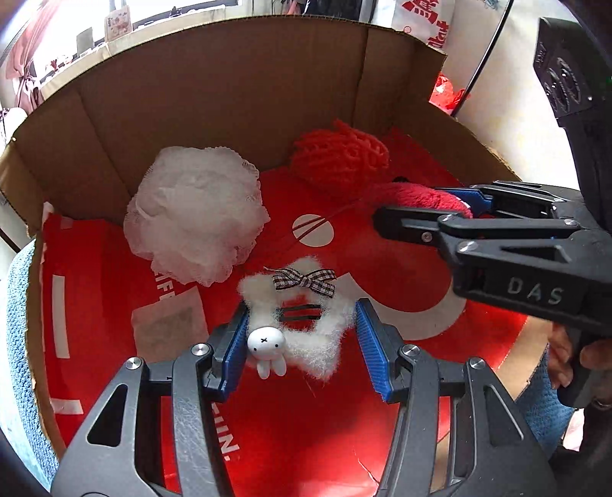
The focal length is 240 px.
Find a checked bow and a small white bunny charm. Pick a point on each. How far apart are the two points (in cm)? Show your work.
Checked bow: pixel (304, 278), depth ≈ 11.6 cm
Small white bunny charm: pixel (266, 344), depth ≈ 8.8 cm
Offset in the image plane ≈ 2.8 cm
Depth offset = 11.6 - 8.8 = 2.8 cm
Straight-line distance = √(offset in the image plane² + depth offset²) = √(2.8² + 2.8²) = 4.0 cm
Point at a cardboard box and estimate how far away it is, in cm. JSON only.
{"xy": [230, 77], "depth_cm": 11.9}
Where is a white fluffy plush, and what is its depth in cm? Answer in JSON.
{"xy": [302, 325], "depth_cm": 10.5}
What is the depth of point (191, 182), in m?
0.113
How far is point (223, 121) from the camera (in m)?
0.144
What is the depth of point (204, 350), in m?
0.074
